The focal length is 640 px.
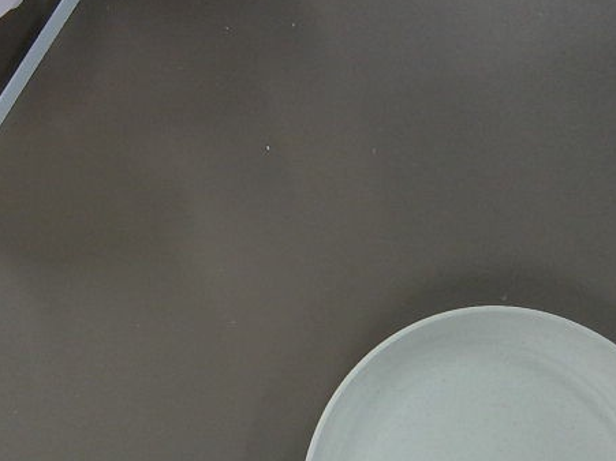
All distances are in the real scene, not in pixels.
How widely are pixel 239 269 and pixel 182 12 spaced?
155 millimetres

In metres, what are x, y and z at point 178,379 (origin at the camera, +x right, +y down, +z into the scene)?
(-0.068, 0.078, 0.327)

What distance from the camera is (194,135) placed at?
0.354 meters

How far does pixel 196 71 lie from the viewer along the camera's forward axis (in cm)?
36.1

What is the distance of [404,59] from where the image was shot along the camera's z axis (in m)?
0.372

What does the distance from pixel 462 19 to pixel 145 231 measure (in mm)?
220

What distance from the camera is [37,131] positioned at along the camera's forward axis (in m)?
0.347

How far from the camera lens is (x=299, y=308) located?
1.115ft

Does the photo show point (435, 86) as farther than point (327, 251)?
Yes

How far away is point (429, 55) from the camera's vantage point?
37.4 centimetres

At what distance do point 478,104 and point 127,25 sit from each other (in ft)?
0.679

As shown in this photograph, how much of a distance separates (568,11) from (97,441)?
35.9 cm

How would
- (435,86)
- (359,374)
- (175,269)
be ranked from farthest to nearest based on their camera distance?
1. (435,86)
2. (175,269)
3. (359,374)

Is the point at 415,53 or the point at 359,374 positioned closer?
the point at 359,374

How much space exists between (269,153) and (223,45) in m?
0.070

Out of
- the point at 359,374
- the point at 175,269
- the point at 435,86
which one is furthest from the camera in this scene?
the point at 435,86

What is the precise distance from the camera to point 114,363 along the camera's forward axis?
326 mm

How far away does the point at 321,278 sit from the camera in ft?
1.128

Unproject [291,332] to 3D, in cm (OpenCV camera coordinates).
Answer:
(-0.9, 5.4, 33.7)

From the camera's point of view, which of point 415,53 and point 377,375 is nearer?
point 377,375

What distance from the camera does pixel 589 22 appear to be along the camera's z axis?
1.267 feet

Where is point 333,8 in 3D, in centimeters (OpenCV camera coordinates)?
(1.5, -13.0, 37.5)
